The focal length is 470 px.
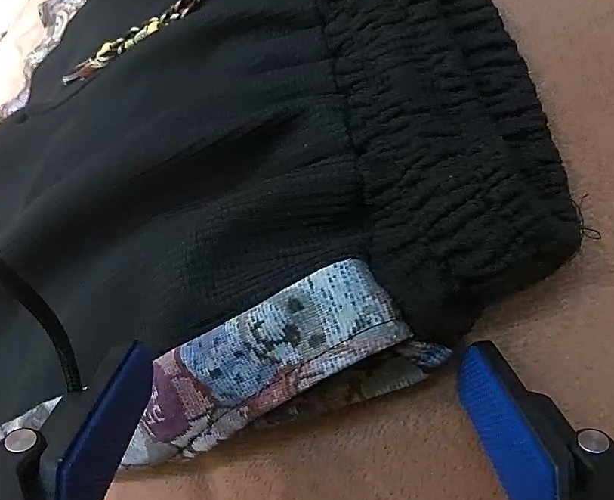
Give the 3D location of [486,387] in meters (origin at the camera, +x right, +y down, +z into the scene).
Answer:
(0.041, 0.032, 0.101)

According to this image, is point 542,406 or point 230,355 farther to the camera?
point 230,355

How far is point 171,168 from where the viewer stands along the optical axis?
0.630 feet

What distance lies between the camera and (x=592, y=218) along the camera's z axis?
0.416ft

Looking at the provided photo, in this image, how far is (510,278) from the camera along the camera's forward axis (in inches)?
4.88

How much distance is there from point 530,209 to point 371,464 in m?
0.09

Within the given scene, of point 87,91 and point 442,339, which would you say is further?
point 87,91

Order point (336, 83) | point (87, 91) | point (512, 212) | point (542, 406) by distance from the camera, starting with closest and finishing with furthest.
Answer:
point (542, 406) < point (512, 212) < point (336, 83) < point (87, 91)

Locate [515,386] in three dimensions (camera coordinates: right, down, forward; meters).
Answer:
(0.045, 0.030, 0.094)

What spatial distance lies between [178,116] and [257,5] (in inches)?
2.90

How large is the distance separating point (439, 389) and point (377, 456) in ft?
0.09

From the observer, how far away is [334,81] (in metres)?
0.18

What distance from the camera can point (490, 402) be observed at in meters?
0.10

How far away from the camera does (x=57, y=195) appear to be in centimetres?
21.7

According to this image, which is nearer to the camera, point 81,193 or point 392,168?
point 392,168

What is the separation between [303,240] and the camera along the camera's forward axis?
154 millimetres

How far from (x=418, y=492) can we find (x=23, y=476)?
0.11 metres

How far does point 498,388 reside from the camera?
0.312ft

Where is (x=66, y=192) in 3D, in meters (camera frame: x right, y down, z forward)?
(-0.118, -0.027, 0.213)

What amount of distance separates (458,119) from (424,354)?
0.07m

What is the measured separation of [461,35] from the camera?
16.2 cm

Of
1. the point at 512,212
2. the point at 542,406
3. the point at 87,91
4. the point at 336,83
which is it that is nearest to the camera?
the point at 542,406

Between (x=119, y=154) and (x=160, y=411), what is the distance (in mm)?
115
